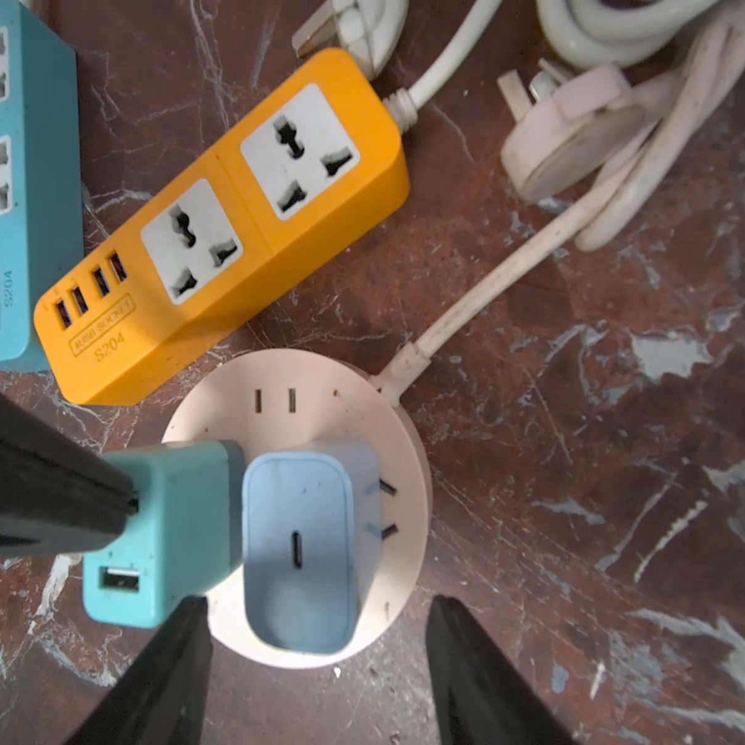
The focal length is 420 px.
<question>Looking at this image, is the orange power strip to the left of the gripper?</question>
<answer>Yes.</answer>
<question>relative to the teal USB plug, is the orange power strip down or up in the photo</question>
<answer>Up.</answer>
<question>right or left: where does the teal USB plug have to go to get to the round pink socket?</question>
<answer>Right.</answer>
